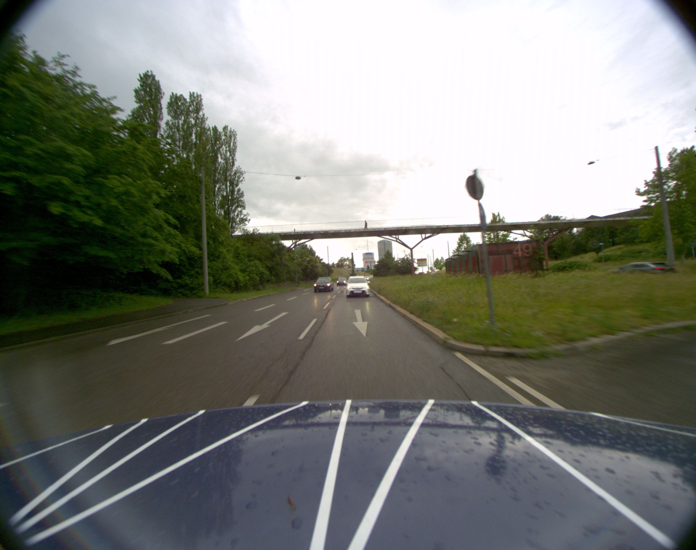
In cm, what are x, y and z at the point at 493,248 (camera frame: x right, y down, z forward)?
(1065, -216, 1801)

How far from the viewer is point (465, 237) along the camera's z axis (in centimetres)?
7093

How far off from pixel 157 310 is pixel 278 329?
9.09 metres

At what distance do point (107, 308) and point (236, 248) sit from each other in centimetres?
1531

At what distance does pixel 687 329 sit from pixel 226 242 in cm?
2992

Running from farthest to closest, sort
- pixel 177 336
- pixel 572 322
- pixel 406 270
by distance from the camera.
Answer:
pixel 406 270 > pixel 177 336 > pixel 572 322

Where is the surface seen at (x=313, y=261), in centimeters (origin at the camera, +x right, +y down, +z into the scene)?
(-708, -312, 4872)

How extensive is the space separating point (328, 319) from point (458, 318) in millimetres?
4813

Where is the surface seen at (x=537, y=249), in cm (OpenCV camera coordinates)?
(1352, -205, 1761)

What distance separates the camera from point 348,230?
3470 cm

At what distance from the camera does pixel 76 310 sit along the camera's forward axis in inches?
479

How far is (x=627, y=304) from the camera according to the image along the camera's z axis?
737 centimetres

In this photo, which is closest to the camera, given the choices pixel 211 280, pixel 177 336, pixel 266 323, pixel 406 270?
pixel 177 336

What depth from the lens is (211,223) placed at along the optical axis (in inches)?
980

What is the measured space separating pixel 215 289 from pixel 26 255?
12.4 metres

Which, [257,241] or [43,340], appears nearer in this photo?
[43,340]

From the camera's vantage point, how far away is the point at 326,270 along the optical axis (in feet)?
213

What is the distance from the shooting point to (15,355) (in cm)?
576

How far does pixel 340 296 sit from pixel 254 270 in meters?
11.5

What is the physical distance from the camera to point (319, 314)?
11.0 m

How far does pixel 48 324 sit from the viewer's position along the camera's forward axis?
9056 mm

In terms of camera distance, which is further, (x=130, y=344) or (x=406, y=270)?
(x=406, y=270)
